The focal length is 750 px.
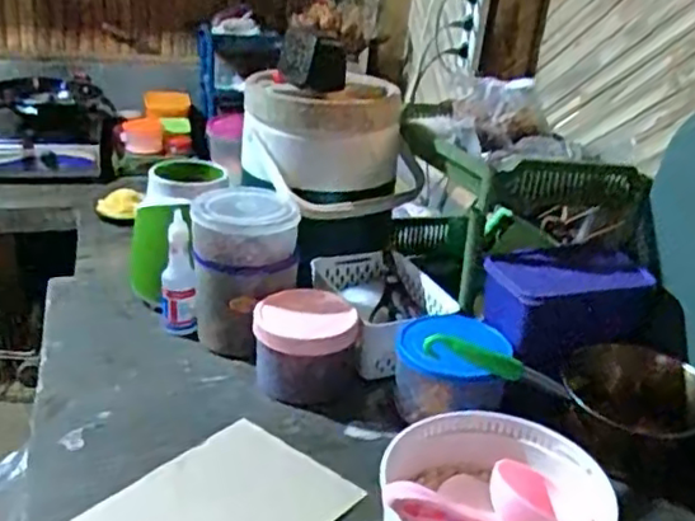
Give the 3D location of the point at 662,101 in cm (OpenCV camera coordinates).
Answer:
(47.6, -24.1, 110.6)

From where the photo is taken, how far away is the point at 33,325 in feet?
7.552

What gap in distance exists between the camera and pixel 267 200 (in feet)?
3.340

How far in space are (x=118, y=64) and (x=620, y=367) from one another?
2.051 m

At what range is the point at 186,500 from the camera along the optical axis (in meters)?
0.774

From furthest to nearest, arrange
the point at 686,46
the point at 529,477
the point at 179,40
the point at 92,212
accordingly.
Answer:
the point at 179,40 > the point at 92,212 > the point at 686,46 > the point at 529,477

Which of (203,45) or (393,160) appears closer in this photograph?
(393,160)

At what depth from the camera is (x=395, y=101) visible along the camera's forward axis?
42.86 inches

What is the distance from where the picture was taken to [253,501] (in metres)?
0.771

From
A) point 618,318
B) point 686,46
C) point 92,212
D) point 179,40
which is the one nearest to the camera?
point 618,318

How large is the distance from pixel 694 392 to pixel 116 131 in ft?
6.393

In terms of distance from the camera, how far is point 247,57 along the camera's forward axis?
246.6cm

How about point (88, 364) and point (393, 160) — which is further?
point (393, 160)

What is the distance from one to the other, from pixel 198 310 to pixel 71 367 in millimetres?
171

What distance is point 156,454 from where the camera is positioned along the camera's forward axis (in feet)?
2.792

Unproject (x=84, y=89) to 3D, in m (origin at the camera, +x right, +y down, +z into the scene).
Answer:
(-0.865, -0.563, 2.523)

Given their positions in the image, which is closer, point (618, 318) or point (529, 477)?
point (529, 477)

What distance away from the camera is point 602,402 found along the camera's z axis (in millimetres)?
919

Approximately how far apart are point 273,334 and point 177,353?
7.14 inches

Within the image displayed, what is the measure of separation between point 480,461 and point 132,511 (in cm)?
34.9

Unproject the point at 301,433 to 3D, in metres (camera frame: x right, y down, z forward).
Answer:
(-0.054, 0.205, 0.891)

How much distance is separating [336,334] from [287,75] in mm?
392

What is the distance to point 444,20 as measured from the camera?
4.823ft
